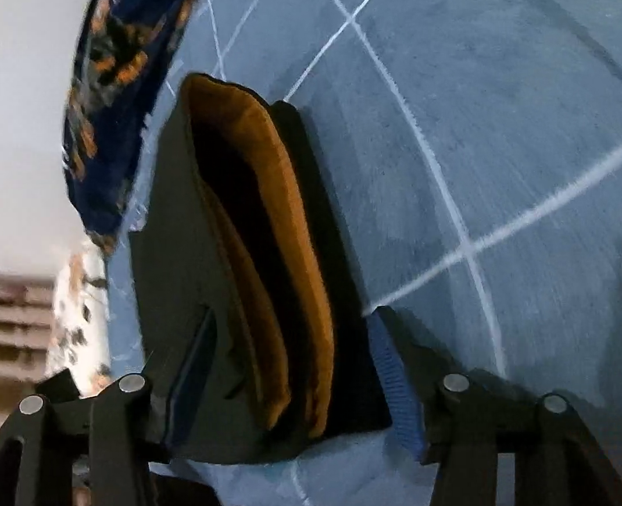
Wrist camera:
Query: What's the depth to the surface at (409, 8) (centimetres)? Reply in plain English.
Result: Roughly 11.7 cm.
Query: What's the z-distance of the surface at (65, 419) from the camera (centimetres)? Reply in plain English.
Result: It's about 6.5 cm away.
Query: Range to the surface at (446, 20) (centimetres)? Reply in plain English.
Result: Estimated at 10.4 cm.
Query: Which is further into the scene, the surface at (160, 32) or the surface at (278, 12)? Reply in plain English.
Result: That would be the surface at (160, 32).
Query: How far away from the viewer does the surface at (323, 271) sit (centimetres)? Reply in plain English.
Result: The depth is 15.0 cm.
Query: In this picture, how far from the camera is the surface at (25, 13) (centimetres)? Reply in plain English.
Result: About 37.0 cm.
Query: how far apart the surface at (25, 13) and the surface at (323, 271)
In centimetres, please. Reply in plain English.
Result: approx 70.2 cm
